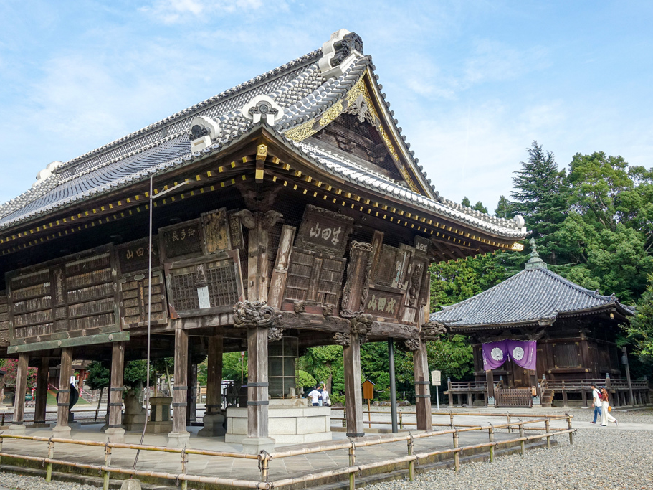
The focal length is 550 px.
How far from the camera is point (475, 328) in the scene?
33410 millimetres

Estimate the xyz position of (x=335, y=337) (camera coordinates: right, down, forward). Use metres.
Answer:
(0.19, 2.11, 12.60)

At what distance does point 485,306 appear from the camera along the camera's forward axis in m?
36.7

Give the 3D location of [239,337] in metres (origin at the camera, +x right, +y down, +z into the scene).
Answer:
(-2.56, 2.73, 16.17)

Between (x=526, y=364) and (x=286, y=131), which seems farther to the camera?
(x=526, y=364)

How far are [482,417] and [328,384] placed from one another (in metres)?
11.2

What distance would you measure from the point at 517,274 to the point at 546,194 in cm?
1616

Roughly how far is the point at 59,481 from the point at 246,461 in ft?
11.6

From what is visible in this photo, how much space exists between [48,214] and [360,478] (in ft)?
29.0

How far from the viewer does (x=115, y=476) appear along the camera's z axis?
9.52 metres

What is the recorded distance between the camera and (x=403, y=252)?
14.5m

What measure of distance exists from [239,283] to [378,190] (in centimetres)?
340

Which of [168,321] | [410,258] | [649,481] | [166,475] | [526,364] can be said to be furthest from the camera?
[526,364]

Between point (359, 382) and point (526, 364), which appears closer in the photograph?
point (359, 382)

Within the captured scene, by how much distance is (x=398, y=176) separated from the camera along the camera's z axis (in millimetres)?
16266

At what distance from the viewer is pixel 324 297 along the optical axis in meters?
12.5

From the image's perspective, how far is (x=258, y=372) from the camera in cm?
1045

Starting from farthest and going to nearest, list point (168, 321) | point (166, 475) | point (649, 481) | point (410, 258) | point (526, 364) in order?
point (526, 364)
point (410, 258)
point (168, 321)
point (649, 481)
point (166, 475)

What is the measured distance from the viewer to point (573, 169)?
178ft

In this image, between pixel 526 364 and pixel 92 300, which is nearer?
pixel 92 300

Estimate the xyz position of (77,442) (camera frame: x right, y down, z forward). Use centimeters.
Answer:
(-451, 357, 984)

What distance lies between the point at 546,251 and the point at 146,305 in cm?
4368

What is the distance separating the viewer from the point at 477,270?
164 ft
